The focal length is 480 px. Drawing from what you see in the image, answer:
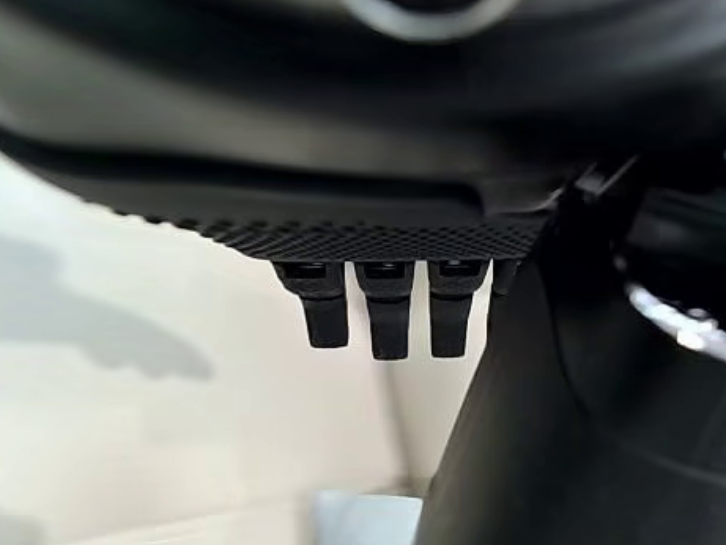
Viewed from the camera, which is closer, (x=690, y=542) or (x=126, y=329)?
(x=690, y=542)

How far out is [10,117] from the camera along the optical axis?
6.2 centimetres

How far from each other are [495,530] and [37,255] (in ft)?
0.903

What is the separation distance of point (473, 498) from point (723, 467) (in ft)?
0.128

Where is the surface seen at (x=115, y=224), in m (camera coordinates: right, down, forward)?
(-0.143, -0.027, 0.307)

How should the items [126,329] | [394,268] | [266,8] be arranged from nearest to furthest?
[266,8] → [394,268] → [126,329]

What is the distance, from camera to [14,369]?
24.8 cm

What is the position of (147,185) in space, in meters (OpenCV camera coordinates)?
(-0.028, -0.011, 0.068)

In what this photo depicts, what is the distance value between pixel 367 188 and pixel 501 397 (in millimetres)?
39

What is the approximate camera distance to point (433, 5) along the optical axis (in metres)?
0.047

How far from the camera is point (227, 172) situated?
66mm

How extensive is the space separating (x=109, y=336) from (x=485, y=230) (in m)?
0.265

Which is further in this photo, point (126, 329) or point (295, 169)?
point (126, 329)

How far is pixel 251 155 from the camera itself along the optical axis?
0.208 ft

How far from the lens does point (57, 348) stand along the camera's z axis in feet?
0.870

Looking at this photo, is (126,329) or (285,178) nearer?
(285,178)

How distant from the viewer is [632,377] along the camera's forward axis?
0.055 meters

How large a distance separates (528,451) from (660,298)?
0.029 meters

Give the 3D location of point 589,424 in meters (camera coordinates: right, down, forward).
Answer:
(0.030, 0.020, 0.059)

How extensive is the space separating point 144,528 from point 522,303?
0.279 metres

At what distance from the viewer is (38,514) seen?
236 mm

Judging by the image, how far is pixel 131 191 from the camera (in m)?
0.069

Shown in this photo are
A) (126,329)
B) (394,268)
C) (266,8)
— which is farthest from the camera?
(126,329)
